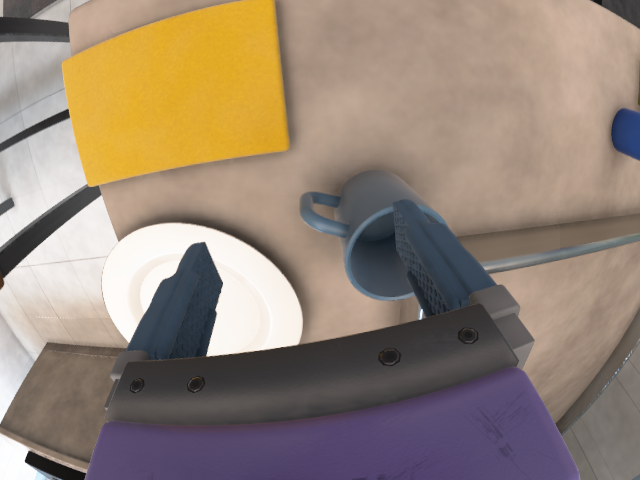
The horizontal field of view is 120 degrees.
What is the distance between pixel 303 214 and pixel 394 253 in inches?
4.35

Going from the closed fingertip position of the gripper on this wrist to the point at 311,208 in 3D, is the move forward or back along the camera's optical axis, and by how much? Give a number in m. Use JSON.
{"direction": "forward", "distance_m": 0.072}

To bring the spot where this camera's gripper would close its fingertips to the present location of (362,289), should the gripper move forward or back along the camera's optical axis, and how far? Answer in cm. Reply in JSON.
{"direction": "forward", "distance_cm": 7.7}

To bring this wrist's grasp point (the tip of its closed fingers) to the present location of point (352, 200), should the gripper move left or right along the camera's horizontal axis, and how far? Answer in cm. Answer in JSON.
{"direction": "right", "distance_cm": 3.5}

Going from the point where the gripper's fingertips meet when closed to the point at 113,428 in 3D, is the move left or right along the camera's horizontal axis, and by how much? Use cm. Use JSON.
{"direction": "left", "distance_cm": 3.8}

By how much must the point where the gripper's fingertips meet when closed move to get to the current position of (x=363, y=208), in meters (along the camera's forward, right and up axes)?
(0.064, 0.040, 0.025)

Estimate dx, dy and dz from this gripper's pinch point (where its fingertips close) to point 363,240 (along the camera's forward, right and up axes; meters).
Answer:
(0.160, 0.054, 0.002)

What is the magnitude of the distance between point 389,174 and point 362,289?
108 millimetres

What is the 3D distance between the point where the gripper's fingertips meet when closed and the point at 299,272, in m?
0.18

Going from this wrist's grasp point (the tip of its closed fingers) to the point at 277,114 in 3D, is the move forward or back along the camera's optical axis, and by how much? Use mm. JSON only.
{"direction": "forward", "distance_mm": 86}

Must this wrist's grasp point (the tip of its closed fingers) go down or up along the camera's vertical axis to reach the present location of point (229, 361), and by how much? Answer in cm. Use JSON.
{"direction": "down", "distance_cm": 2.6}

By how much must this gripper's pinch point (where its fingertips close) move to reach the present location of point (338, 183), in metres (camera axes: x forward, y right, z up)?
(0.135, 0.027, 0.057)

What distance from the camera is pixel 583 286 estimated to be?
398 millimetres

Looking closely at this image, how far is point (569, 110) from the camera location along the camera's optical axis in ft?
0.83

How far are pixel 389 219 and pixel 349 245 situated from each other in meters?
0.11

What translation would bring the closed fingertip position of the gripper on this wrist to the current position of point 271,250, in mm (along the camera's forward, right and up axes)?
(165, -42, -8)

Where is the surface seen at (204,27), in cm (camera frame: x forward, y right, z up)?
(19.6, -9.5, 17.5)

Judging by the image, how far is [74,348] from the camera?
155.6 cm

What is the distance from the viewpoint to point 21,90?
0.81m

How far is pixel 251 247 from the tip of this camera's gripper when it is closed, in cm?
15.2
